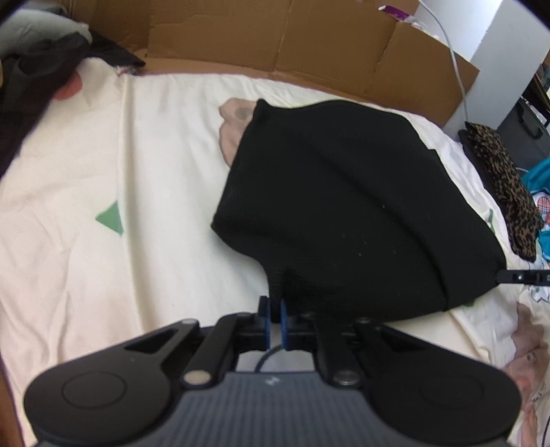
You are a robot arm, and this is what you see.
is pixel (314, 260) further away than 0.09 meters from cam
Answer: Yes
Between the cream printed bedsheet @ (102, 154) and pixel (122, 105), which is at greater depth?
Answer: Pixel (122, 105)
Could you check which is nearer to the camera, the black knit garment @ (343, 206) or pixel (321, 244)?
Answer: Pixel (321, 244)
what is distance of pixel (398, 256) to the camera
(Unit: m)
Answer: 0.208 meters
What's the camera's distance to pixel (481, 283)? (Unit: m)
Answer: 0.220 meters
